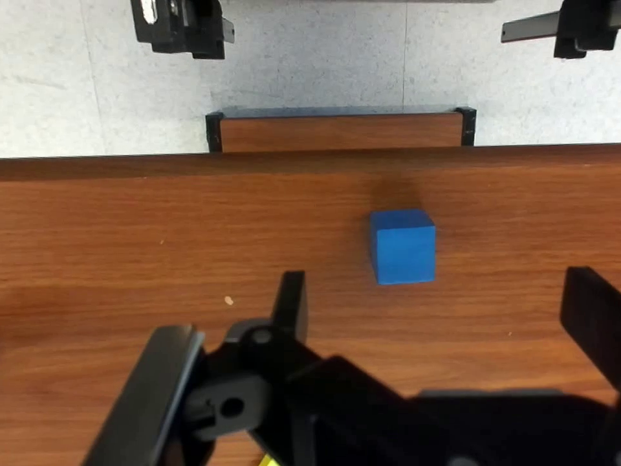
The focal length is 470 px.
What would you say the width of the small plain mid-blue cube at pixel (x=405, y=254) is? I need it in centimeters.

About 3.1 cm across.

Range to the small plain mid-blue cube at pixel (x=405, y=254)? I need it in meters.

Looks like 0.225 m.

